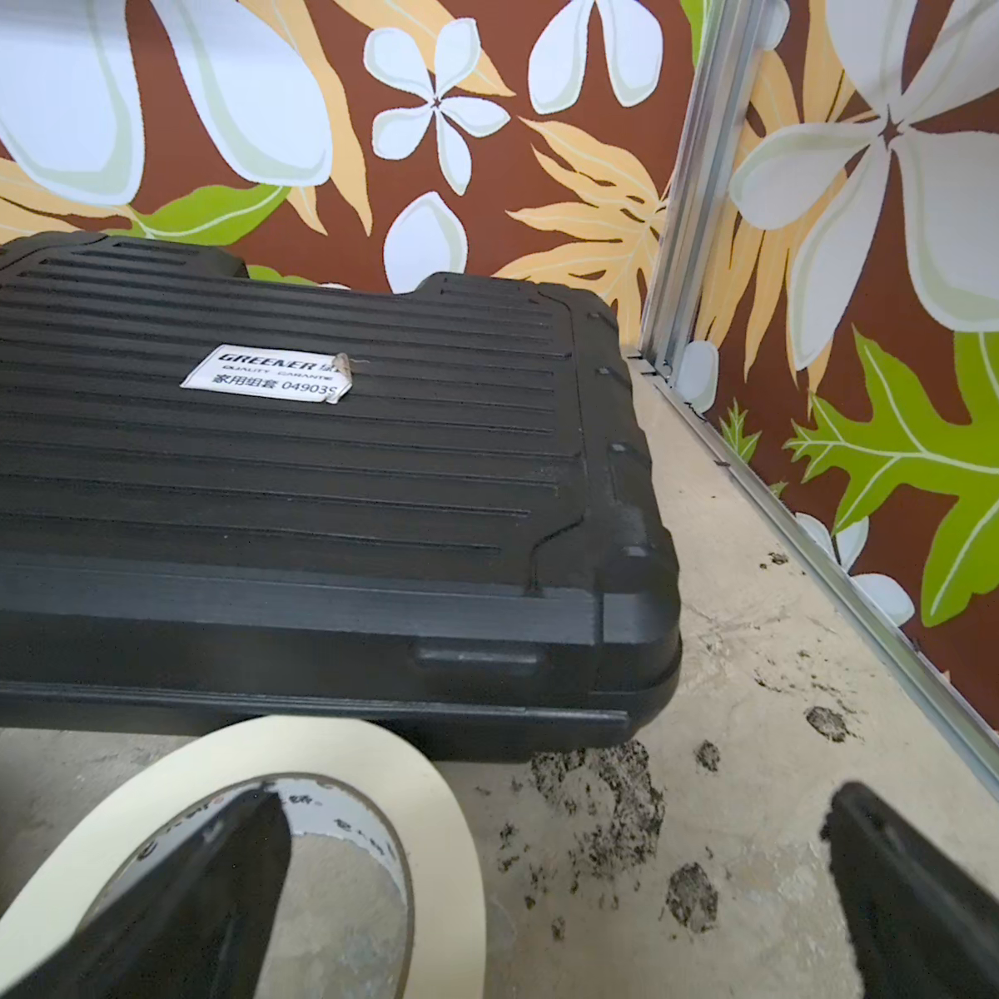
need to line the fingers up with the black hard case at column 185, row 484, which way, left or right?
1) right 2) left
2) left
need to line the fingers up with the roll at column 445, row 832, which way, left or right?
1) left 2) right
1) left
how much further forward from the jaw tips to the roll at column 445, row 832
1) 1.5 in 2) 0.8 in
1) 1.5 in
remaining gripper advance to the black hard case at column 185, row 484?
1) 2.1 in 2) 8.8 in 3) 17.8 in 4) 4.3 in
4) 4.3 in
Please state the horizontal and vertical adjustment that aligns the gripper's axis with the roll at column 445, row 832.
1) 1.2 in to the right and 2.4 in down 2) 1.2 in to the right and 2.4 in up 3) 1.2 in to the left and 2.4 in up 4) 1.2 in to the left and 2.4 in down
4) 1.2 in to the left and 2.4 in down
